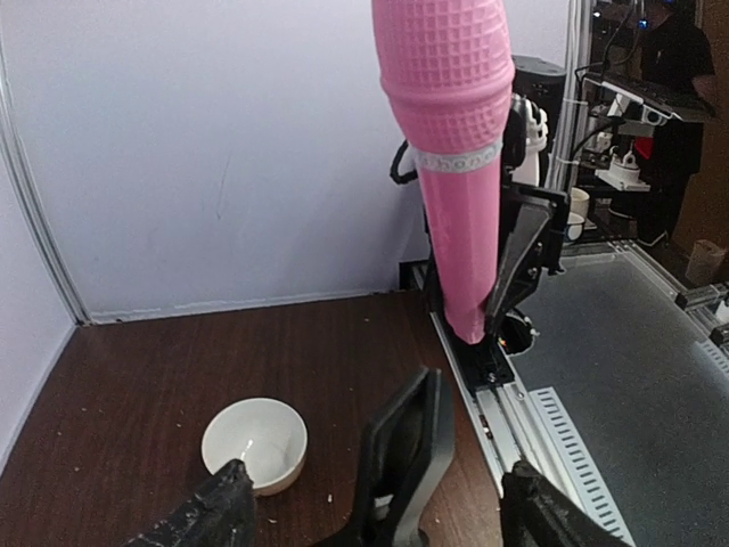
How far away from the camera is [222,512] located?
6.7 centimetres

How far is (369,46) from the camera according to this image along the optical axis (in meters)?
0.514

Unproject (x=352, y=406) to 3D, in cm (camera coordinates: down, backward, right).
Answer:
(15.7, -48.3, -2.8)

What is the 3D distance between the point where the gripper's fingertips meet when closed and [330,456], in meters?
0.364

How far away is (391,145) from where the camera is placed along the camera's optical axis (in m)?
0.609

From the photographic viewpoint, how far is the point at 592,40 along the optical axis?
0.495 metres

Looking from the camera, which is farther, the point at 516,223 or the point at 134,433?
the point at 134,433

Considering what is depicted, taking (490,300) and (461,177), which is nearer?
(461,177)

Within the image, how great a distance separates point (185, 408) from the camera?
1.564 feet

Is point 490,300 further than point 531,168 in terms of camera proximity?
No

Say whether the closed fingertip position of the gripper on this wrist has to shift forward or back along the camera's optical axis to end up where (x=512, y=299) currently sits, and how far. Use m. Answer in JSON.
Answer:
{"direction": "forward", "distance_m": 0.125}

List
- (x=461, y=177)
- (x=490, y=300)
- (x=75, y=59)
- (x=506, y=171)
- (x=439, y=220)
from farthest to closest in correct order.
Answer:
1. (x=75, y=59)
2. (x=506, y=171)
3. (x=490, y=300)
4. (x=439, y=220)
5. (x=461, y=177)

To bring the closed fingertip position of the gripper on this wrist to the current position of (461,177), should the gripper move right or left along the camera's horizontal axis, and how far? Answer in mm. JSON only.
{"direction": "right", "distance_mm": 30}

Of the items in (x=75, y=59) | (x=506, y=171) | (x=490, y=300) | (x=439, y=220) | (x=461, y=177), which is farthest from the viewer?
(x=75, y=59)

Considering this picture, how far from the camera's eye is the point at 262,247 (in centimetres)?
67.9

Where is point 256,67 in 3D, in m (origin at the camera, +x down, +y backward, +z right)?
(-0.335, -0.509, -0.181)

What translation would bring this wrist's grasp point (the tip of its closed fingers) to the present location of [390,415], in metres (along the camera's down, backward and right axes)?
(-0.018, -0.005, 0.003)

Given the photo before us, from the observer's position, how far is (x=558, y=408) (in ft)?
1.473

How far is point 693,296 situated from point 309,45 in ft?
2.748

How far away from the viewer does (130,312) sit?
70.0 cm

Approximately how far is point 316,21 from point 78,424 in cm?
71.0

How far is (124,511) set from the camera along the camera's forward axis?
0.339m

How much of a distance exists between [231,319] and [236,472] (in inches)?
23.34

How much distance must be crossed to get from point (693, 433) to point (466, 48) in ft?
1.870

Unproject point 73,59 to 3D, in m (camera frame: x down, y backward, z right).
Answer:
(-0.377, -0.428, -0.503)

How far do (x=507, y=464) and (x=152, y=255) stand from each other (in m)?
0.687
